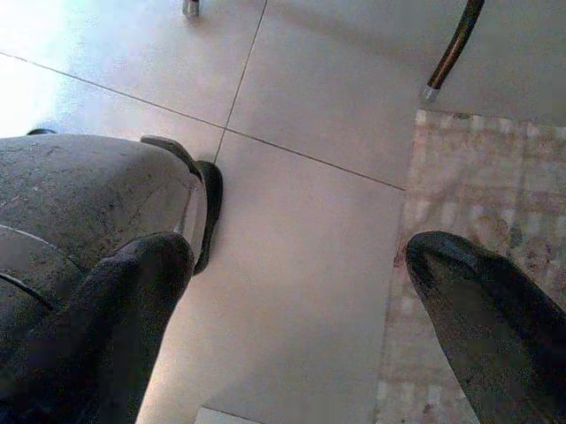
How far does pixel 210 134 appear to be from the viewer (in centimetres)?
58.3

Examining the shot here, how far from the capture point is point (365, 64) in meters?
0.584

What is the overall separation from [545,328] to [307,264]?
55.7cm

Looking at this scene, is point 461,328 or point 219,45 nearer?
point 461,328

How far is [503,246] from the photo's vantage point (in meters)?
0.631

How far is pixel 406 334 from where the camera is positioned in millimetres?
637

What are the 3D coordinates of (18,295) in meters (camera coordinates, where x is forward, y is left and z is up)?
(0.085, 0.064, -0.022)

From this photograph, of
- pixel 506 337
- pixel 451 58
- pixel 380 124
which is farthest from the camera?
pixel 380 124

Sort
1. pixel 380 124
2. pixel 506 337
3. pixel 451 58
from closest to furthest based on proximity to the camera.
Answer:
pixel 506 337 < pixel 451 58 < pixel 380 124

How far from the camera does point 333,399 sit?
643mm

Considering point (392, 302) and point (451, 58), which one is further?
point (392, 302)

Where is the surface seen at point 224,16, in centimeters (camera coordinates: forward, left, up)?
(56.5, 9.3, 30.4)

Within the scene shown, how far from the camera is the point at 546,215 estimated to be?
2.064 feet

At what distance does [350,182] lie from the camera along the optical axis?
604mm

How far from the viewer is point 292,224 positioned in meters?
0.603

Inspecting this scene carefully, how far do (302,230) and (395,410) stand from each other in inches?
15.09

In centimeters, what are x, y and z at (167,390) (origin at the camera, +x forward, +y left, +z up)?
(62.1, 20.2, -32.6)

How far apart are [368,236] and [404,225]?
6.7 centimetres

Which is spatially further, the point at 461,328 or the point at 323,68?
the point at 323,68

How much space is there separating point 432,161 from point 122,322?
2.055ft

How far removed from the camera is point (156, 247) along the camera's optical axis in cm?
8.7

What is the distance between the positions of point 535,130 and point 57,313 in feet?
2.455

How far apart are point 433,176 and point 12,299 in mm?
627
